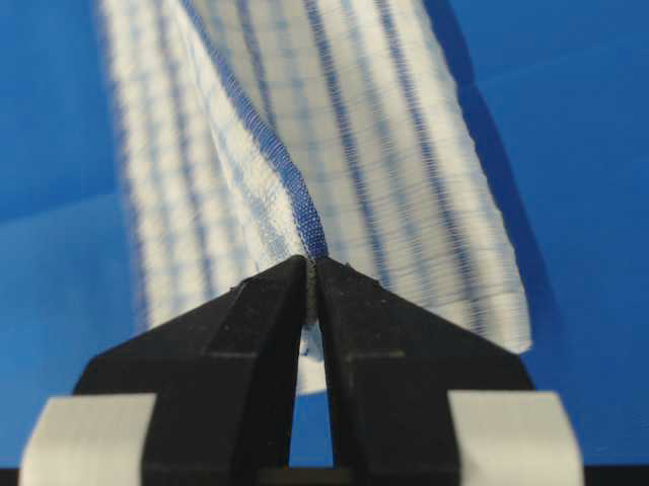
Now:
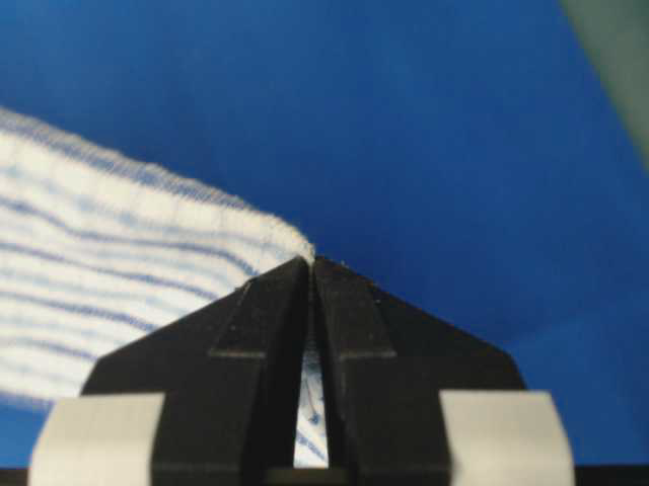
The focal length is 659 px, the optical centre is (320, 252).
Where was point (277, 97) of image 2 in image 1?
out of view
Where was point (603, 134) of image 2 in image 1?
out of view
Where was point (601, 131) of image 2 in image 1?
out of view
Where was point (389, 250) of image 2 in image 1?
out of view
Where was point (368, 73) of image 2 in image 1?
out of view
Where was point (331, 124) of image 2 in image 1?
out of view
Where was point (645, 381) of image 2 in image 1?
out of view
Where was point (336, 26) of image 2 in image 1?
out of view
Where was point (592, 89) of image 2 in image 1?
out of view
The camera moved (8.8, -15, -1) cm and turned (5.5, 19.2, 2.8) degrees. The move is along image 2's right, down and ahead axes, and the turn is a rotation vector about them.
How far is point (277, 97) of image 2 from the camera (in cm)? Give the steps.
Same point in image 1: out of view, so can't triangulate
Estimated depth ≈ 33.3 cm
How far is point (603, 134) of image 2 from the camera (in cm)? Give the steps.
Same point in image 1: out of view, so can't triangulate
Estimated depth ≈ 33.0 cm
